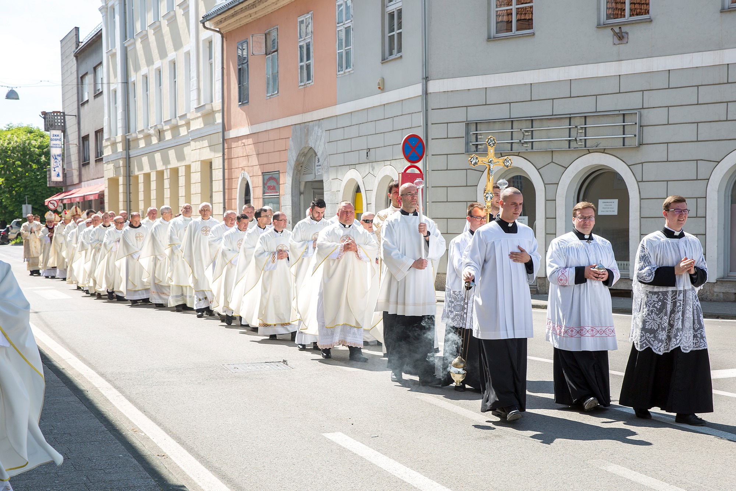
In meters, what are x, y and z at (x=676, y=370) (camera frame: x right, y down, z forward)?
(2.45, 0.99, 6.29)

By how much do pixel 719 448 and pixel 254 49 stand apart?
21.4 m

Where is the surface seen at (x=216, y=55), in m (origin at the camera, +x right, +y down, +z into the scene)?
(-5.29, -6.65, 27.73)

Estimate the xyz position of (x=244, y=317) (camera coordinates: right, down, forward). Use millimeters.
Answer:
(-1847, 1074, 11883)

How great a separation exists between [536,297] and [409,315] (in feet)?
26.6

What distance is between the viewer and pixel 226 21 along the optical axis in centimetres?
2625

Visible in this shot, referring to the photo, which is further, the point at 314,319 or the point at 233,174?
the point at 233,174

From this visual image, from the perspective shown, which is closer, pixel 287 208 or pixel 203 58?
pixel 287 208

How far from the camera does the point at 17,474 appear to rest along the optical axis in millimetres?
4145

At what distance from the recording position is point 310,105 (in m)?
22.5

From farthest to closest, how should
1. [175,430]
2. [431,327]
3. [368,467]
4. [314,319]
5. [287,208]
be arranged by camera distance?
1. [287,208]
2. [314,319]
3. [431,327]
4. [175,430]
5. [368,467]

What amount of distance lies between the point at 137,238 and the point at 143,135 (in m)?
19.6

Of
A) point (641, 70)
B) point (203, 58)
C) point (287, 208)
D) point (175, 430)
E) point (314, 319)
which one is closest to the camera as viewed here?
point (175, 430)

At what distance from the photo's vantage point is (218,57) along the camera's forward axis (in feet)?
90.4

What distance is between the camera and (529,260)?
21.5 ft

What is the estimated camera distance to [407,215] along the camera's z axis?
8.27 meters

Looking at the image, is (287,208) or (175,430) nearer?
(175,430)

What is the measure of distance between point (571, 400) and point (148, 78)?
103 ft

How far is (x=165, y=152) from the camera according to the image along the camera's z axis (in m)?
33.1

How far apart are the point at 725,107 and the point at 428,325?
9202 millimetres

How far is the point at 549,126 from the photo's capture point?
634 inches

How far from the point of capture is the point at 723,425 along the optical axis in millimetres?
6164

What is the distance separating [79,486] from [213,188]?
24.3m
